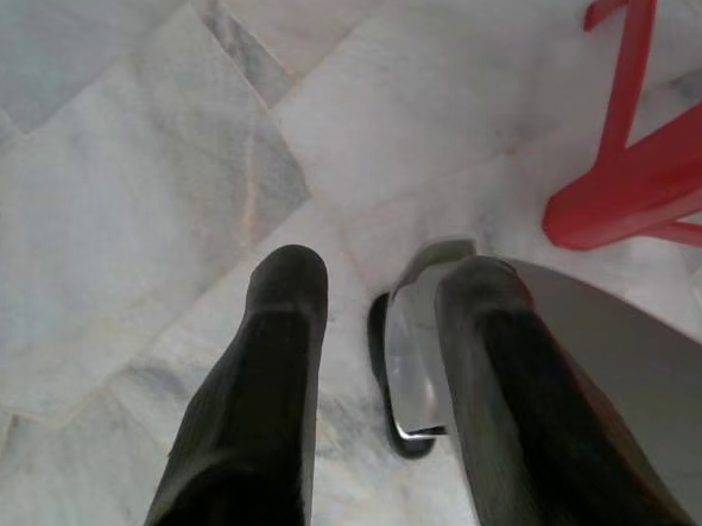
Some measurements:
Q: Can you estimate how far the spot at (100, 348) is from the spot at (282, 340) (cm)?
A: about 63.2cm
Q: What distance is the spot at (462, 162) from the camera at (cm)?
A: about 61.9cm
Q: Do you think the spot at (5, 318) or the spot at (282, 340) is closer to the camera?
A: the spot at (282, 340)
Q: Check: the spot at (100, 348) nearer than 100cm to camera? Reply YES or NO.
A: YES
Q: What's the range from the camera to the spot at (89, 469) (cm)?
A: about 59.9cm
Q: Let me check the distance from the spot at (12, 462) to the spot at (293, 146). (in cm)
A: about 53.6cm
